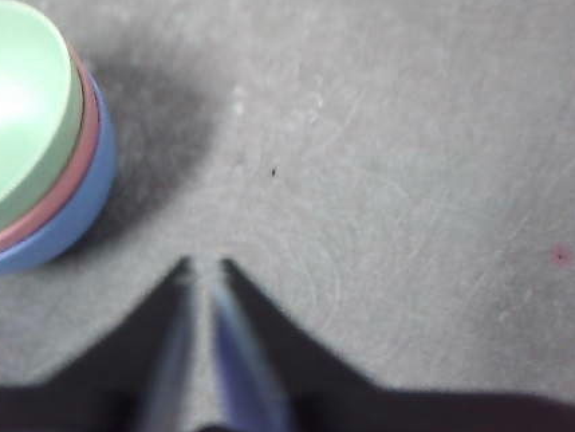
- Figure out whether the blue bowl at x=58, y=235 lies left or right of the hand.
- left
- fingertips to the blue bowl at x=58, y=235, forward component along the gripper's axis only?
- around 0.178 meters
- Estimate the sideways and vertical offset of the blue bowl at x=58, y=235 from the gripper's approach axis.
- left: 0.080 meters, down: 0.090 meters
